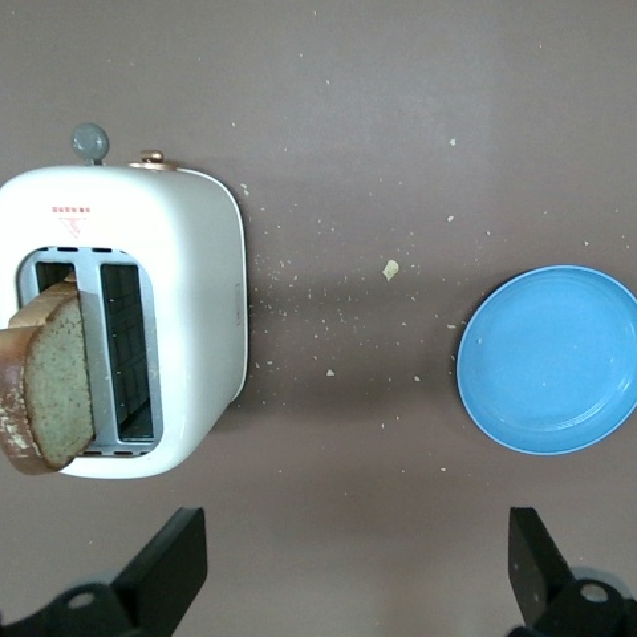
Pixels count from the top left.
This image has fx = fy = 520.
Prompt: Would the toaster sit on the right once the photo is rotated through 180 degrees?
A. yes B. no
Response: A

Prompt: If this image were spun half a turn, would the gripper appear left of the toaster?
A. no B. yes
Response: B

